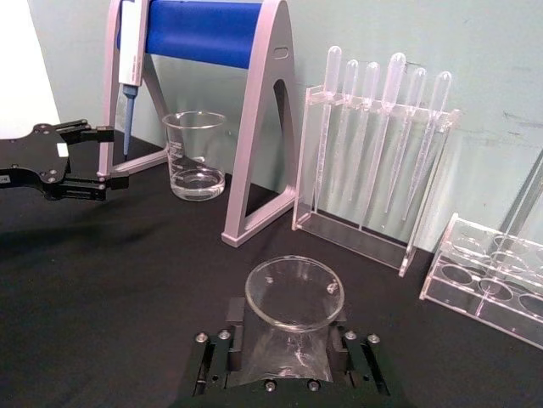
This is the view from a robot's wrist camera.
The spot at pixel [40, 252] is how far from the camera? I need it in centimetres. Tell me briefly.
Roughly 38.7 cm from the viewpoint.

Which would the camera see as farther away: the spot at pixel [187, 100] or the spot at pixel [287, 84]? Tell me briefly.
The spot at pixel [187, 100], it's more distant.

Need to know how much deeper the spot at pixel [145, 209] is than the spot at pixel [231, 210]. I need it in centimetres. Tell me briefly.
Around 7.3 cm, I think.

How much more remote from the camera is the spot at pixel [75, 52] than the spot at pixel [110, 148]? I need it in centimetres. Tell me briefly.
About 24.2 cm further away.

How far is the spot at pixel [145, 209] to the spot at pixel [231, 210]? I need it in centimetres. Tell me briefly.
Roughly 15.1 cm.

